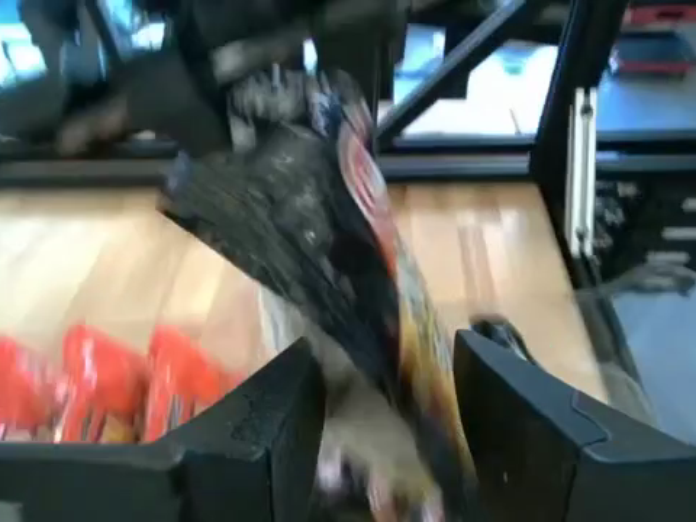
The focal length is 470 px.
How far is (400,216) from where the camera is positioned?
51.4 centimetres

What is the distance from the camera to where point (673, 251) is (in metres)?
0.562

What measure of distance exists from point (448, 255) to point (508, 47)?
196 millimetres

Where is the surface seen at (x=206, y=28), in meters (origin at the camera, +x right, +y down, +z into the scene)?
(-0.046, -0.076, 0.153)

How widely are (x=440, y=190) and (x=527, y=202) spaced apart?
0.096 metres

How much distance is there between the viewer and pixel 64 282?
0.481 m

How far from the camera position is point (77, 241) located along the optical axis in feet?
1.717

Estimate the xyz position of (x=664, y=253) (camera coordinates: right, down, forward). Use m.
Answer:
(0.383, -0.010, 0.565)

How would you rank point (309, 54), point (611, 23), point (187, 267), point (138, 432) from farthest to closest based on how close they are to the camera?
point (187, 267), point (611, 23), point (138, 432), point (309, 54)

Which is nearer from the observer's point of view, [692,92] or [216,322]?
[216,322]

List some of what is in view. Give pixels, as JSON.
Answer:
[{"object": "dark noodle packet", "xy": [341, 247]}]

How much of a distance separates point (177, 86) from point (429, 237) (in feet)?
1.189

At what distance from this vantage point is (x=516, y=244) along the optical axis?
1.554 feet

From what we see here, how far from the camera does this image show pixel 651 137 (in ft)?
1.757

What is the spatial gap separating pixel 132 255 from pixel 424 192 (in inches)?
12.97

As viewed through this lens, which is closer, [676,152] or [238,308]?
[238,308]

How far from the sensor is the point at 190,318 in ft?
1.431

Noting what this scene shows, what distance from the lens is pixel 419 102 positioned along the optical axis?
0.448m
